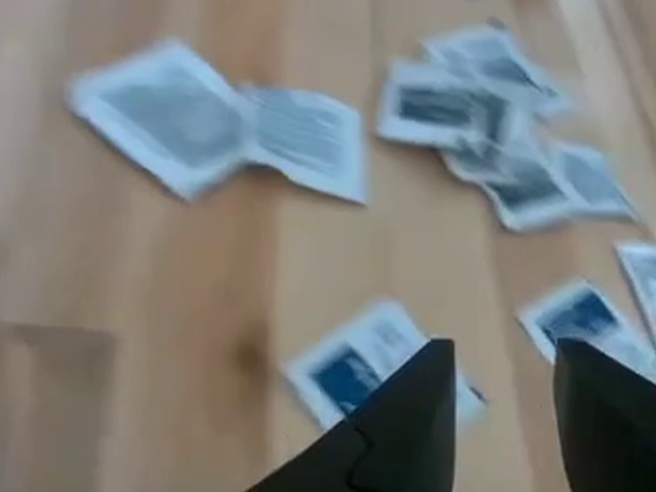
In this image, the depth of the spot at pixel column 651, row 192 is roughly 314 millimetres.
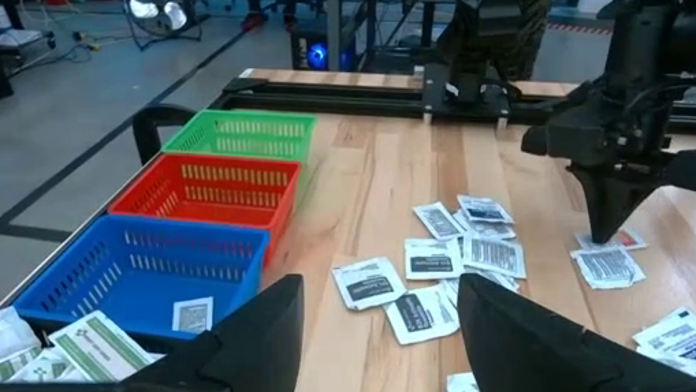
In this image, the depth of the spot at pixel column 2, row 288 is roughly 1526 millimetres.
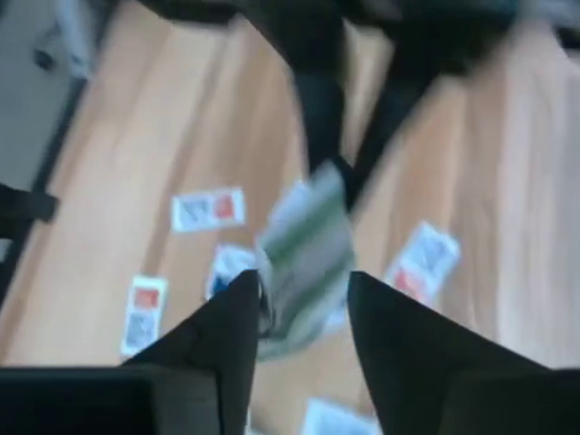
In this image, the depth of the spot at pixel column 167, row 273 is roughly 322 millimetres.
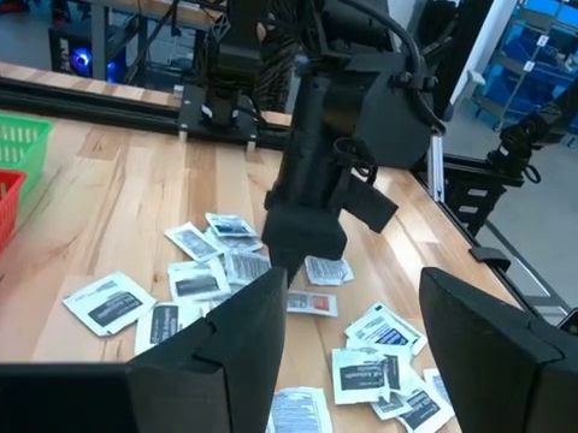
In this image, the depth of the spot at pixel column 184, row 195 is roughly 493 millimetres.
